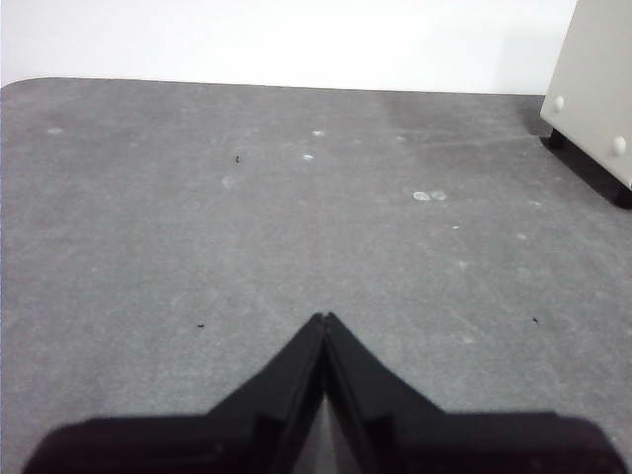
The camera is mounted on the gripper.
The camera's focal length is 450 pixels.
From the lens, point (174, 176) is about 43.4 cm away.
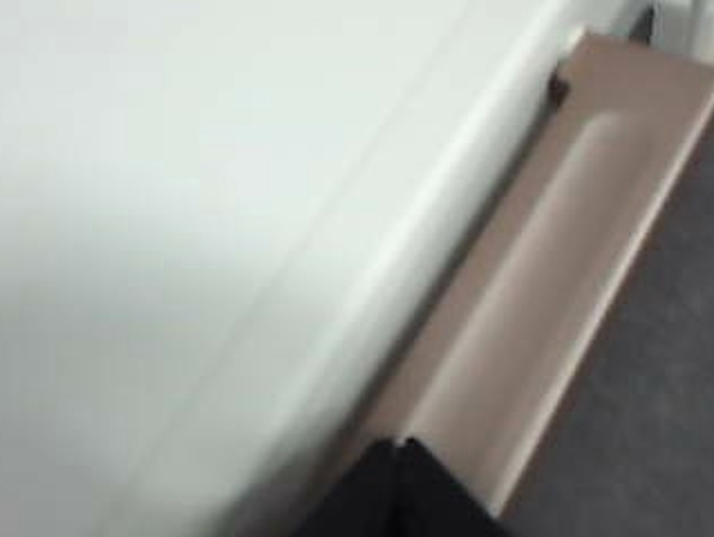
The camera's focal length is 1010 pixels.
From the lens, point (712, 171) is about 37.7 cm away.
